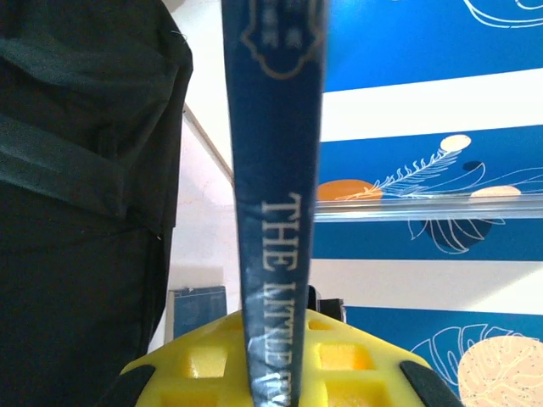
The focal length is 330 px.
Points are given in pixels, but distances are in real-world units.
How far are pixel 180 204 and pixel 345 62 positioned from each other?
0.313m

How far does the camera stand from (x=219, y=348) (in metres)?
0.071

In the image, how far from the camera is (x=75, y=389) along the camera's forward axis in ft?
0.798

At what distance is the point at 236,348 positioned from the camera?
0.232 ft

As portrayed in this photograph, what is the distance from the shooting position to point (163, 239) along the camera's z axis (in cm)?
34.5

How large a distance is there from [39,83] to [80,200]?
8.5 centimetres

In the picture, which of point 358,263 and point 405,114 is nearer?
point 405,114

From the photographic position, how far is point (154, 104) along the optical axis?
12.58 inches

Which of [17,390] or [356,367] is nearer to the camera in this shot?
[356,367]

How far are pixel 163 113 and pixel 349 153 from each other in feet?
1.313

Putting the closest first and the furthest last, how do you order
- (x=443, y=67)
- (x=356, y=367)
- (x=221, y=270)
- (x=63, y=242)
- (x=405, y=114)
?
(x=356, y=367)
(x=63, y=242)
(x=443, y=67)
(x=405, y=114)
(x=221, y=270)

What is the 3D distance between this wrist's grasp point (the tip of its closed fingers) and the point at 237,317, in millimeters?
15

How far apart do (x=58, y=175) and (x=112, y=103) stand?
0.248 ft

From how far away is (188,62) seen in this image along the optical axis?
0.369 m

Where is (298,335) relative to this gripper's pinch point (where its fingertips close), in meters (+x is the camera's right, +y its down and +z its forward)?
(0.002, -0.015, -0.043)

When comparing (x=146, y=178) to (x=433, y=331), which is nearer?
(x=146, y=178)

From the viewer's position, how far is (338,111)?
537 mm

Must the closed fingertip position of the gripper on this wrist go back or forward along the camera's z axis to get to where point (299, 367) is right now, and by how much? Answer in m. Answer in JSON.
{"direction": "back", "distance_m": 0.040}

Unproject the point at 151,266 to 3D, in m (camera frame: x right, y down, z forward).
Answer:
(-0.121, 0.064, 0.334)

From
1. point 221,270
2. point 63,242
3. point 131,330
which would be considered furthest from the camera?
point 221,270

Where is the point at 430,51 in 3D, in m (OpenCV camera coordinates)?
(0.202, -0.194, 0.422)

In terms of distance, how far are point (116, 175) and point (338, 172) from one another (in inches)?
20.11

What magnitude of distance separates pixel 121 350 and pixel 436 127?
0.549 meters

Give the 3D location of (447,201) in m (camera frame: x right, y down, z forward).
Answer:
(0.407, -0.004, 0.770)

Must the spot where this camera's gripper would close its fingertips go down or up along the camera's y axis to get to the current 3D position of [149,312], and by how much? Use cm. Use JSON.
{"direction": "down", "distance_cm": 7.1}

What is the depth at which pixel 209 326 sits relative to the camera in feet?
0.262

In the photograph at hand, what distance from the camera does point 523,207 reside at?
28.87 inches
